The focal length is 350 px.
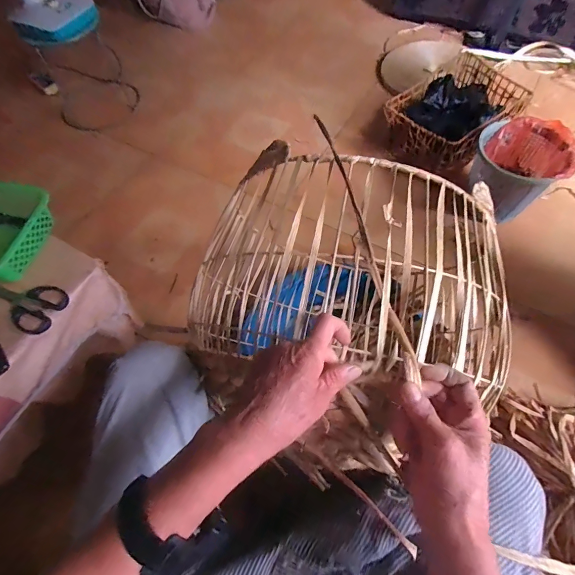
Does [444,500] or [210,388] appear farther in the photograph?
[210,388]

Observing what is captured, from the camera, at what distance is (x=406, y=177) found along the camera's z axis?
0.451m

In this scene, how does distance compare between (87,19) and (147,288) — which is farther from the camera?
(87,19)

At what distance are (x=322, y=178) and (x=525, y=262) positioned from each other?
934 mm

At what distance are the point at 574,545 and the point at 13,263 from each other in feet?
3.705

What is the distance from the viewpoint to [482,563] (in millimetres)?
275

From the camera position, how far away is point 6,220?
0.656 metres

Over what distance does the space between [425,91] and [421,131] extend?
19.0cm

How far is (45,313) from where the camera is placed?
55.1 cm

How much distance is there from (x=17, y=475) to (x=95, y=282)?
361 millimetres

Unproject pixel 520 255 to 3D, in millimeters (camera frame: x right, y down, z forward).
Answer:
(718, -97, 1094)

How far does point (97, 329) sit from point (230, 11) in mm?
1832

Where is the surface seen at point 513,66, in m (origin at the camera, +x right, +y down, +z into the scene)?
(0.936, -0.913, 1.469)

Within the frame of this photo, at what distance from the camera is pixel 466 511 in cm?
28.6

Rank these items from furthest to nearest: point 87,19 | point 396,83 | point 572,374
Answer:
point 396,83
point 87,19
point 572,374

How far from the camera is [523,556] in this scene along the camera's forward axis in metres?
0.342

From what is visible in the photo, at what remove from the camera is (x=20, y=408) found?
1.869ft

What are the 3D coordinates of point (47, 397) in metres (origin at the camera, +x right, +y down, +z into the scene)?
(-0.416, 0.192, 0.616)

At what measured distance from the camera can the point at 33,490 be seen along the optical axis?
0.637 metres

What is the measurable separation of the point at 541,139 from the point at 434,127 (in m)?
0.316

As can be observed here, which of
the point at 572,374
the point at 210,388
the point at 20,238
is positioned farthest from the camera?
the point at 572,374

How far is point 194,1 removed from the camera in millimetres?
1709

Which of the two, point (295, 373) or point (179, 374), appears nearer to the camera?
point (295, 373)
